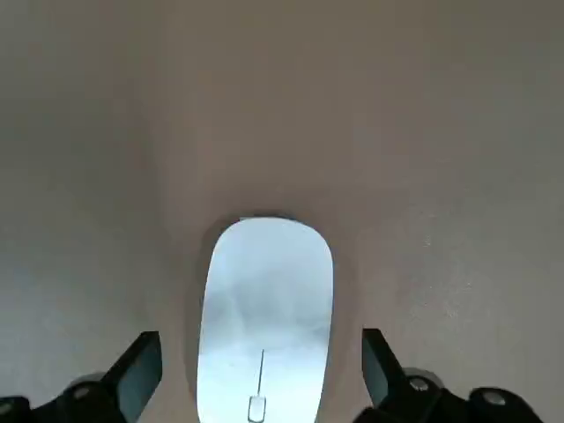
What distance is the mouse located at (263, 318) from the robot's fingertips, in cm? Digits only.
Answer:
0.7
